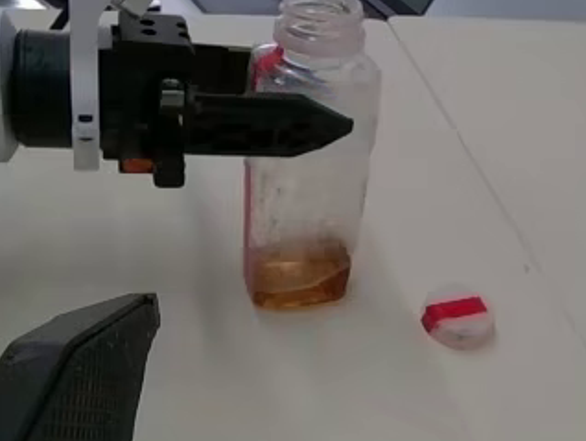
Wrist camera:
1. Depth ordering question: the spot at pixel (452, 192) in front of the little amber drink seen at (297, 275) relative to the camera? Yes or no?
no
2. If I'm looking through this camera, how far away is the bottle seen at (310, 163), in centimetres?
33.4 centimetres
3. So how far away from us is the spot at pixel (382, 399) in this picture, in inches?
13.9 inches
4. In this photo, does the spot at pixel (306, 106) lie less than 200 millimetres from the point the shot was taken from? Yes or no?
no
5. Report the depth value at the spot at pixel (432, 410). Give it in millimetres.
351 millimetres
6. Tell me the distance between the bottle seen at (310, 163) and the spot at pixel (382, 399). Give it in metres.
0.121 metres
